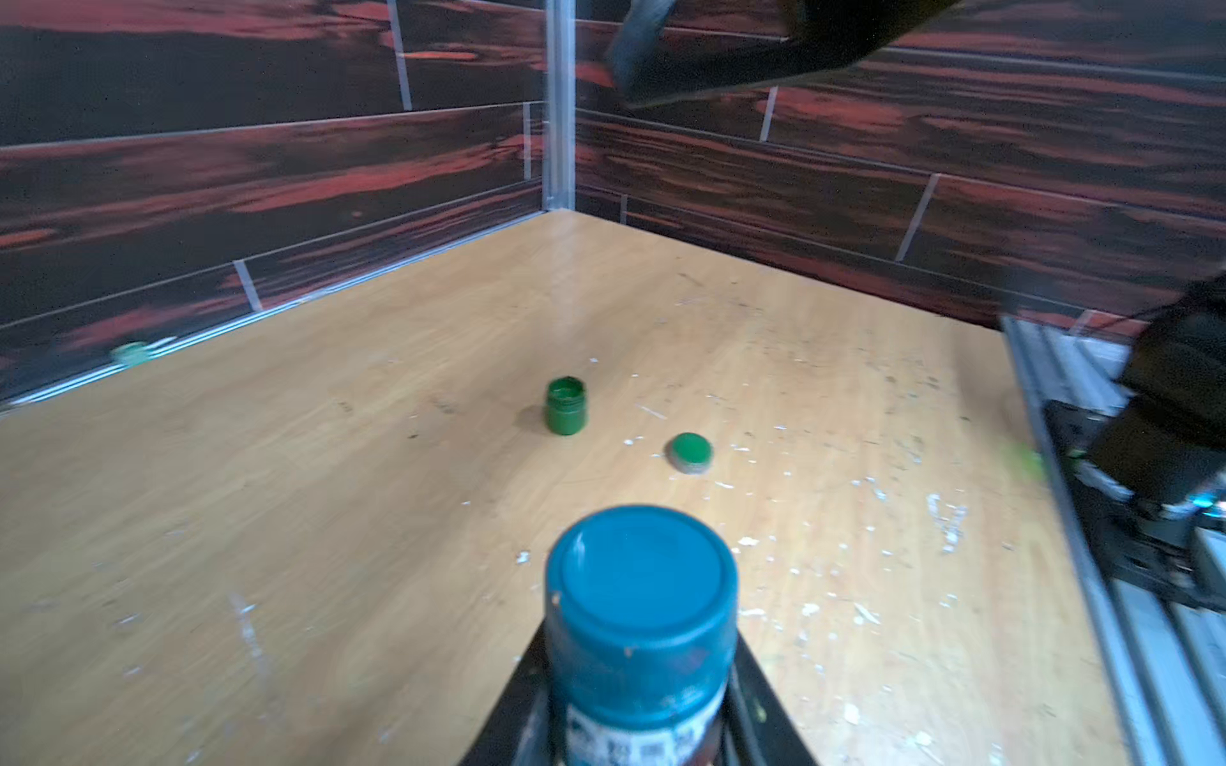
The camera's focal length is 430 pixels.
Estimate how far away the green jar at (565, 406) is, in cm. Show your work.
Real size ≈ 4.4 cm
Opposite edges: (565, 376), (565, 435)
Apparent size = 435 - 376 = 59 px
Depth = focal length · real size / apparent size = 430 · 4.4 / 59 = 32.1 cm
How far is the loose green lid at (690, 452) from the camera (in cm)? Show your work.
Real size ≈ 3.6 cm
Opposite edges: (665, 447), (712, 458)
Apparent size = √((712 - 665)² + (458 - 447)²) = 48 px
Depth = focal length · real size / apparent size = 430 · 3.6 / 48 = 32.2 cm
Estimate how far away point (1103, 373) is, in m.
0.50
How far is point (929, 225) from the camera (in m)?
0.58
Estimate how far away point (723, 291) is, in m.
0.58
